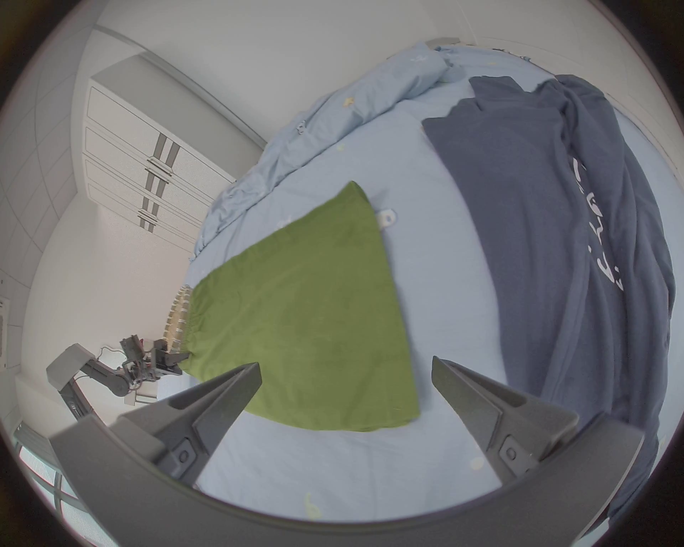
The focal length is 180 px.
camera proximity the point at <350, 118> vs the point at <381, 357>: the point at <381, 357>
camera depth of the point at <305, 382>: 159 millimeters
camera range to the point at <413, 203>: 202 millimeters
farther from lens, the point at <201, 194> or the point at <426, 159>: the point at <201, 194>
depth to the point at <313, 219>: 260 millimeters
